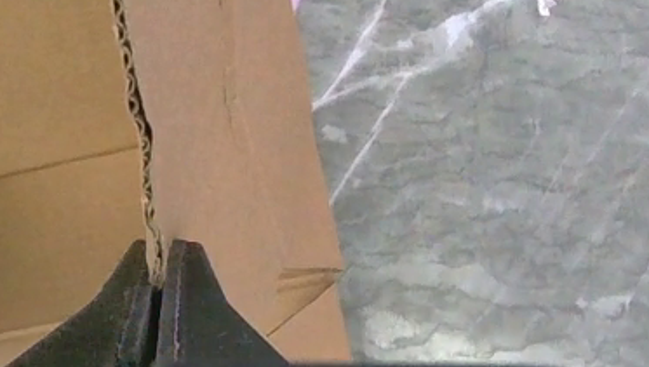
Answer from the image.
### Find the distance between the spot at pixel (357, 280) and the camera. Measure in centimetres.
26.5

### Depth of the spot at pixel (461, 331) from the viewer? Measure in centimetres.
26.4

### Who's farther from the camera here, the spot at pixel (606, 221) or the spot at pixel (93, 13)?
spot at pixel (606, 221)

